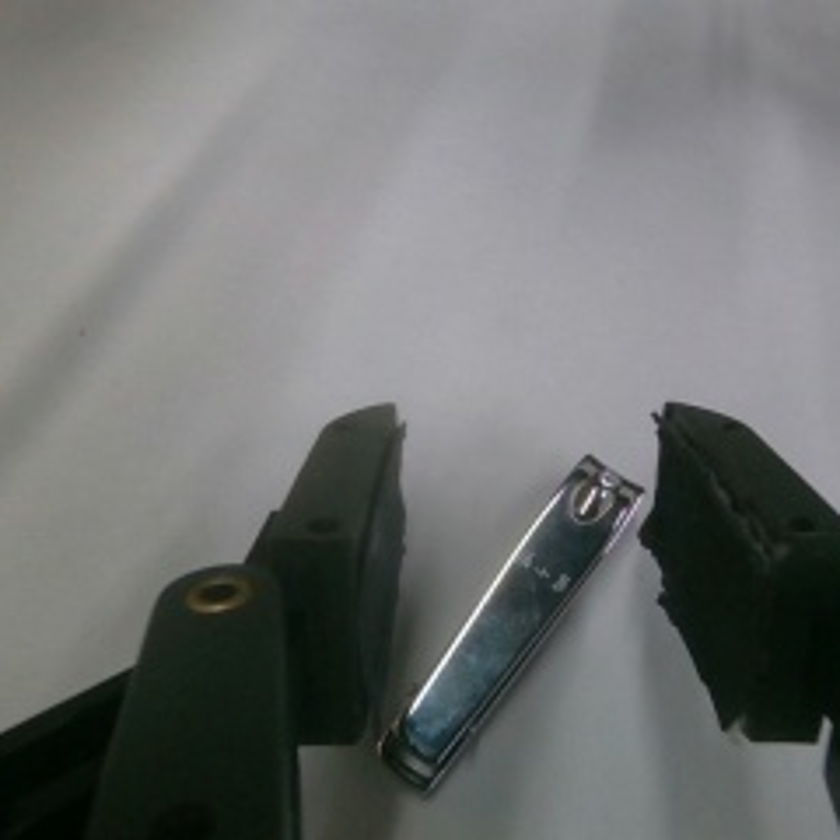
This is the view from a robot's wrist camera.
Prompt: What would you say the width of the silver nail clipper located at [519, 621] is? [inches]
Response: 0.4 in

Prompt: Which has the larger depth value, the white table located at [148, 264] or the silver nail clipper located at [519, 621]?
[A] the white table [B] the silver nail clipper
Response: A

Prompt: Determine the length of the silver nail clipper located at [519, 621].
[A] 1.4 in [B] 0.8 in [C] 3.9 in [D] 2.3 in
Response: D

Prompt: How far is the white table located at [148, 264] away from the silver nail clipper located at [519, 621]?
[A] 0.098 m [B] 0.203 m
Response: A

